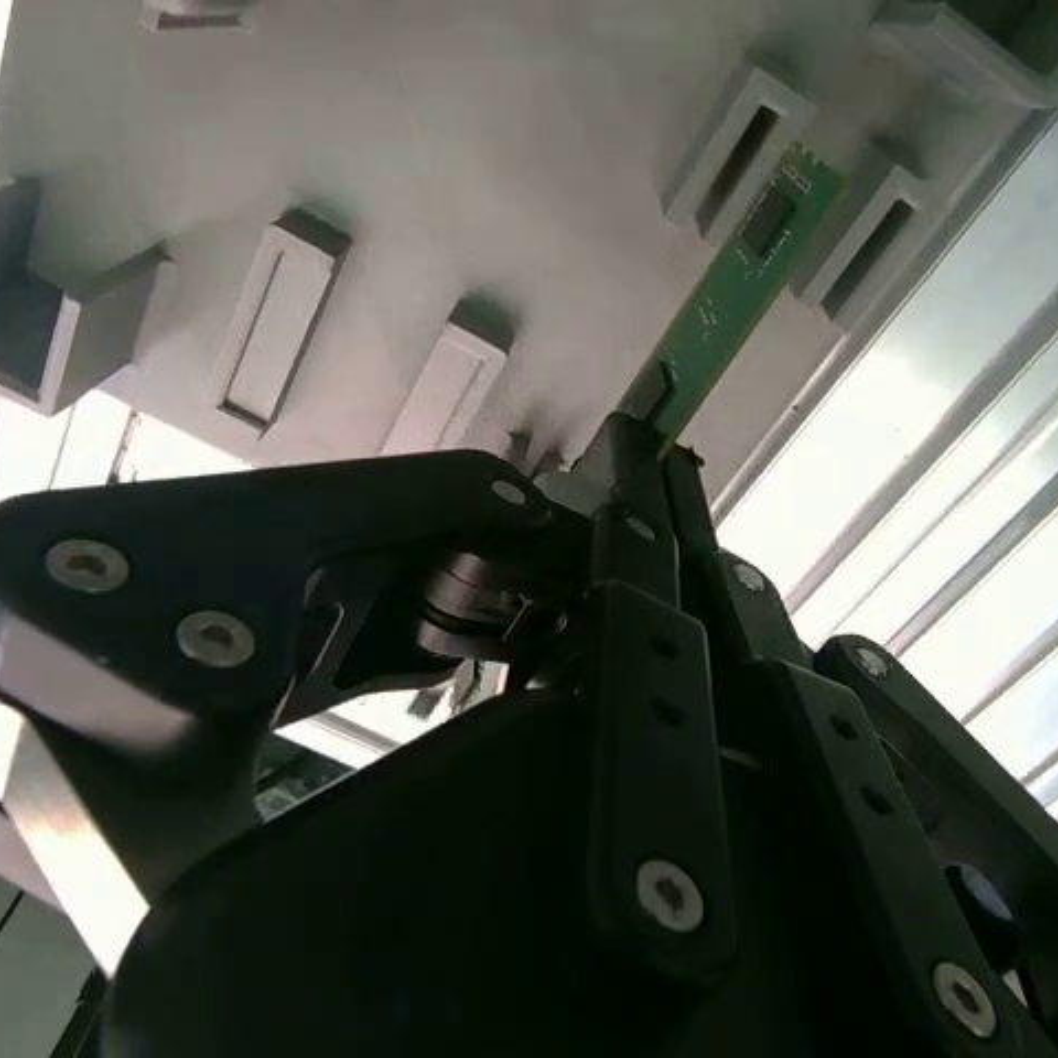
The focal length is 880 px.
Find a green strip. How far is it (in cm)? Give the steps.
Location: (754, 263)
Edges: (649, 420), (822, 164)
Span in pixels = √((822 - 649)² + (420 - 164)²) = 309 px
Physical span ≈ 5.5 cm
Distance = focal length · physical span / span in pixels = 880 · 5.5 / 309 = 15.7 cm
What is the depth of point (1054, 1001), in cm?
8.7
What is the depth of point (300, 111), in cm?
20.3
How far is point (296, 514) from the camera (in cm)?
9.5
